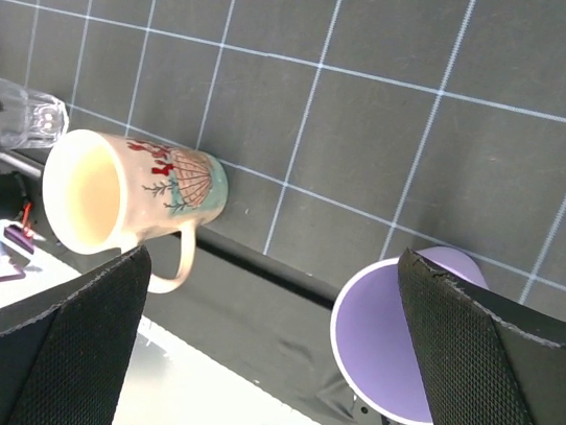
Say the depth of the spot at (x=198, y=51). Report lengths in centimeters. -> Somewhere near 40.8 centimeters.
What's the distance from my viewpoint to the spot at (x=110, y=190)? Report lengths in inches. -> It's 13.4 inches away.
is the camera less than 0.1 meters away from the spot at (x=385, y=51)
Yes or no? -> no
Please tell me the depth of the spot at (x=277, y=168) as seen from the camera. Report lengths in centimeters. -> Somewhere near 37.7 centimeters.
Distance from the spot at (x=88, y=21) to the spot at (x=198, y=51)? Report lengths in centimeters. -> My estimate is 17.9 centimeters.
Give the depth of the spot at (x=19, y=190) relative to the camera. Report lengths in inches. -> It's 21.1 inches away.
